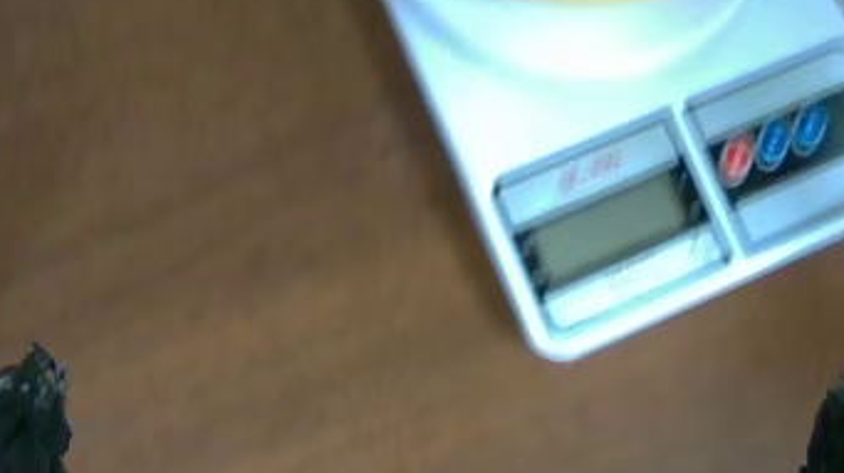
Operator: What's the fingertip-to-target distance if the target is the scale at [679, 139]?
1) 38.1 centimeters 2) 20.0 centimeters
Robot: 2
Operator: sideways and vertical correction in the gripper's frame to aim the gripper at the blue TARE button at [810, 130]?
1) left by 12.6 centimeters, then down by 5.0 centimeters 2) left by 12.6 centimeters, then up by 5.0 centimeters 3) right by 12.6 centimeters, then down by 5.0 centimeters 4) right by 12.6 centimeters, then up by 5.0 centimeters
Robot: 3
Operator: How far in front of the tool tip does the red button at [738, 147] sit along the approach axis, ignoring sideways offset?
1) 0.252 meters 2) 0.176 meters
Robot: 2
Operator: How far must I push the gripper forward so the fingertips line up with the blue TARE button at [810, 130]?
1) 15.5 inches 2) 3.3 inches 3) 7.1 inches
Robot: 3
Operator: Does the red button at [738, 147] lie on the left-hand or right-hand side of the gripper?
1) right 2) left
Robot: 1
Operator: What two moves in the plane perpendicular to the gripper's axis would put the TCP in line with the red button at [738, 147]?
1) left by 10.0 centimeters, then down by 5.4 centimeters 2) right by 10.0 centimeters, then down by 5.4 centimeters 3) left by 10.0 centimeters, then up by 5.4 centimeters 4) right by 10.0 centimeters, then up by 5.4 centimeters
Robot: 2
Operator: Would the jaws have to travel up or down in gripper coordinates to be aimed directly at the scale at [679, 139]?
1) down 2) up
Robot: 1
